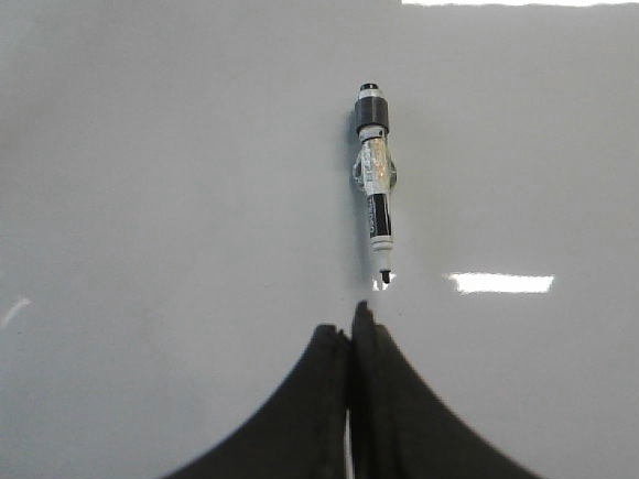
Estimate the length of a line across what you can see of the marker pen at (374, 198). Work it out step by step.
Physical size ≈ 12.5 cm
Endpoints: (374, 84), (374, 268)
Size in the image = 268 - 84 = 184 px
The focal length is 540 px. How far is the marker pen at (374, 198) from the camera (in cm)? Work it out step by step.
Distance from the camera = focal length × physical size / size in the image = 540 × 12.5 / 184 = 36.7 cm
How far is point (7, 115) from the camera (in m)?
0.382
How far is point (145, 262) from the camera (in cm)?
37.0
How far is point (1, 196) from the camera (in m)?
0.374
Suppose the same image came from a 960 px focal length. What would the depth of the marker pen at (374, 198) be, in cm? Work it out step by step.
Distance from the camera = focal length × physical size / size in the image = 960 × 12.5 / 184 = 65.2 cm
